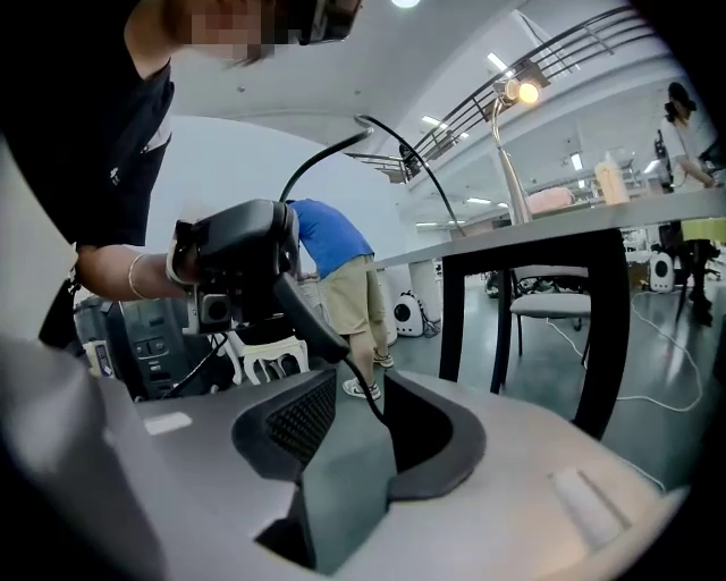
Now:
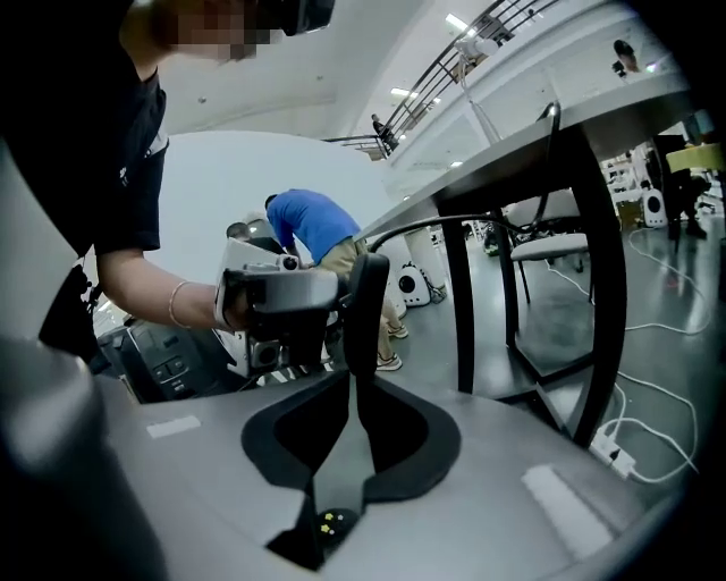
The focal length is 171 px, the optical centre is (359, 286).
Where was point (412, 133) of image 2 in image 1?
[435, 162]
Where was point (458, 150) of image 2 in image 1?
[477, 187]
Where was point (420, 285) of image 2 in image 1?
[415, 316]
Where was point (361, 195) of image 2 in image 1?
[373, 215]
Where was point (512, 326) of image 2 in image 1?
[499, 375]
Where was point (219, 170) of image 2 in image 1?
[241, 163]
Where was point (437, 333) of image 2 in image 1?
[422, 369]
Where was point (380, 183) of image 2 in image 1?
[394, 207]
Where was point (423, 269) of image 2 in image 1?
[421, 300]
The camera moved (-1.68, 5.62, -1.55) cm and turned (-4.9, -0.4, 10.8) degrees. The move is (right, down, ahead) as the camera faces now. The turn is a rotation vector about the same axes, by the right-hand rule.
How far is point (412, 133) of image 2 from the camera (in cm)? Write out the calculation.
Match in image 1: (435, 162)
Lens distortion: too large to triangulate
Depth by eye: about 284.0 cm
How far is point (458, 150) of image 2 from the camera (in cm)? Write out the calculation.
Match in image 1: (477, 187)
Lens distortion: too large to triangulate
Depth by eye: about 356.5 cm
